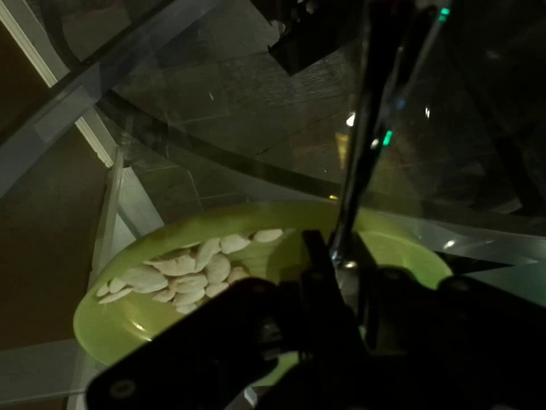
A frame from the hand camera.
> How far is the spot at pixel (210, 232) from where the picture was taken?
~14.7 centimetres
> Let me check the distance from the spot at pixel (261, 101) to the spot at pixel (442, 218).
~78.7 centimetres
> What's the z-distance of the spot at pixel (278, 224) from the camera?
~15.6 centimetres
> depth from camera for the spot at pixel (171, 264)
~17.3 centimetres
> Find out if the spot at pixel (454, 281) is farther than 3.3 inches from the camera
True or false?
true
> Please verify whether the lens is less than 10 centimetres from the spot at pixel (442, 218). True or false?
false
